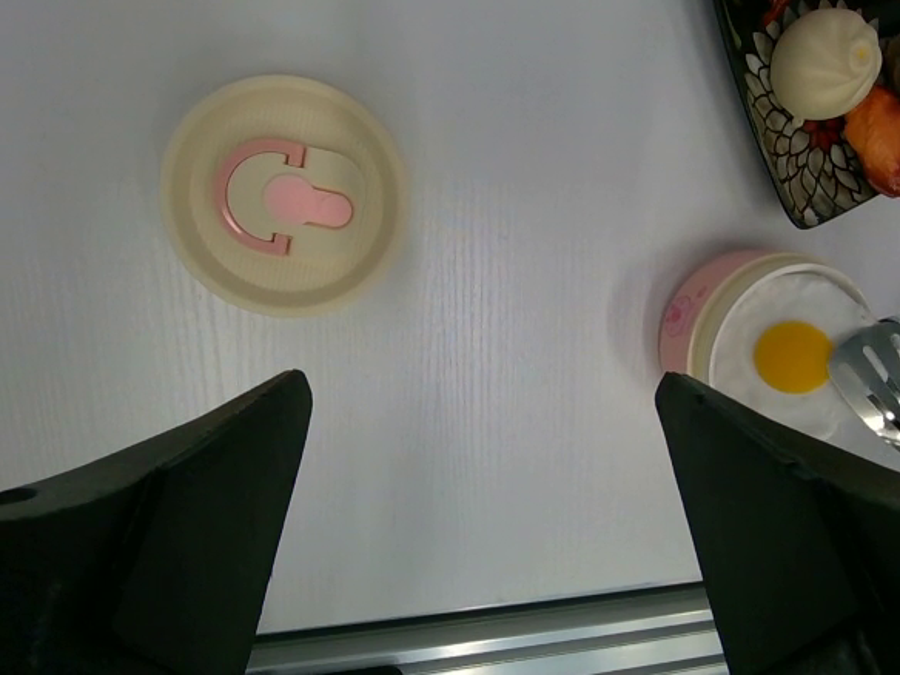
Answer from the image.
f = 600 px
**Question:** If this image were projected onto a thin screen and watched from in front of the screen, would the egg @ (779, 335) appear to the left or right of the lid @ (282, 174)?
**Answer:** right

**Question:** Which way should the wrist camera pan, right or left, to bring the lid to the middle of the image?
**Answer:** left

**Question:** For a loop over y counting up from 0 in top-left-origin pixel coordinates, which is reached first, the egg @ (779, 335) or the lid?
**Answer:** the lid

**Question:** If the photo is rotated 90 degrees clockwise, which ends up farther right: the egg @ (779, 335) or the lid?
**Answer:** the lid

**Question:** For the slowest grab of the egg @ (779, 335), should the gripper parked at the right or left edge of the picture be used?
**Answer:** left

